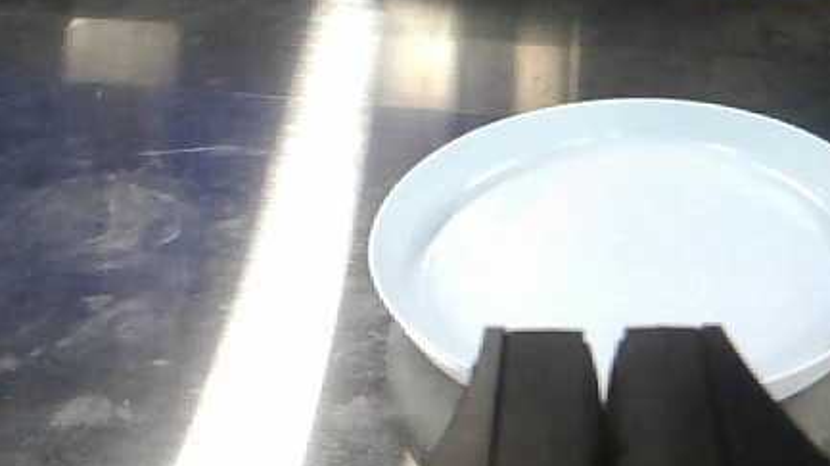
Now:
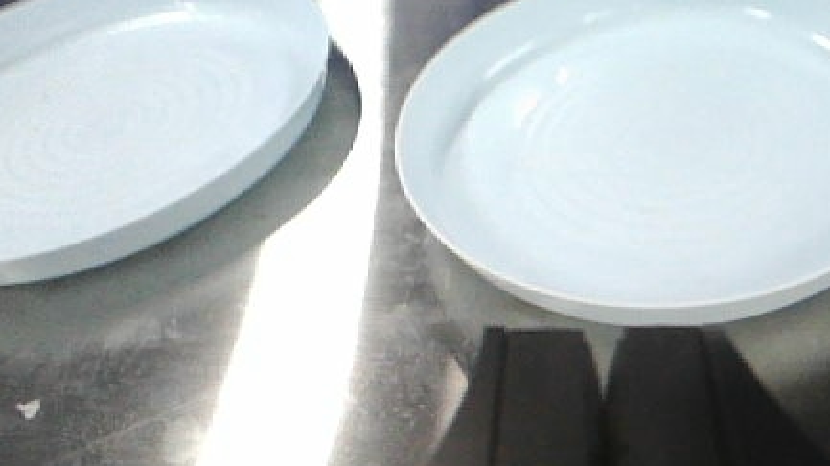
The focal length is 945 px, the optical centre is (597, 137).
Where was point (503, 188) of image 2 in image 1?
[470, 292]
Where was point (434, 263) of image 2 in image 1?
[395, 360]
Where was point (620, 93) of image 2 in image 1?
[590, 212]
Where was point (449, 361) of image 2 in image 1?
[403, 454]
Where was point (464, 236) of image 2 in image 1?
[429, 332]
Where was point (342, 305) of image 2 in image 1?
[298, 395]
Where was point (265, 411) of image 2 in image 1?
out of view
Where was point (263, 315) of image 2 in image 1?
[216, 400]
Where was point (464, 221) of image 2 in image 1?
[430, 319]
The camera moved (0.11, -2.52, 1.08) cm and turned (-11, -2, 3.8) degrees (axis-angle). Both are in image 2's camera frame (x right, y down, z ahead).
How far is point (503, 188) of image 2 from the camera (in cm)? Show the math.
Match in image 1: (470, 292)
Lens distortion: small
With the camera's turn undone = (470, 292) rotated by (11, 2, -3.8) degrees = (509, 116)
Disparity in y = 116 - 188 = -72 px
Pixels from centre = 116 - 137 = -21 px
Depth = (focal length × move down - pixels from centre × move ahead) / disparity = (945 × (-2.52) - (-21) × 1.08) / (-72) = (-2381.4 - (-22.68)) / (-72) = -2358.72 / (-72) = 32.8 cm
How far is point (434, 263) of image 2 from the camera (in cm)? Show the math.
Match in image 1: (395, 360)
Lens distortion: small
With the camera's turn undone = (395, 360) rotated by (11, 2, -3.8) degrees = (443, 185)
Disparity in y = 185 - 263 = -78 px
Pixels from centre = 185 - 137 = 48 px
Depth = (focal length × move down - pixels from centre × move ahead) / disparity = (945 × (-2.52) - 48 × 1.08) / (-78) = (-2381.4 - 51.84) / (-78) = -2433.24 / (-78) = 31.2 cm
